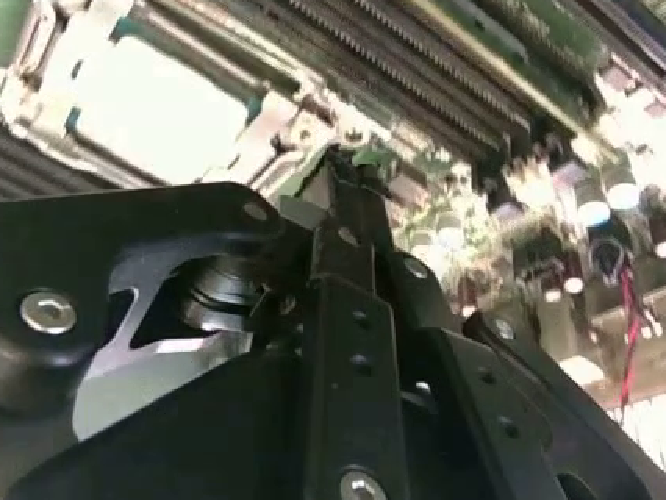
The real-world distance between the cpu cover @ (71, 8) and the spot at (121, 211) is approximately 85 mm.
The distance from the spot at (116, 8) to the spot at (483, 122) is 97 mm.
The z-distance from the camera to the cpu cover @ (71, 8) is 147 mm.
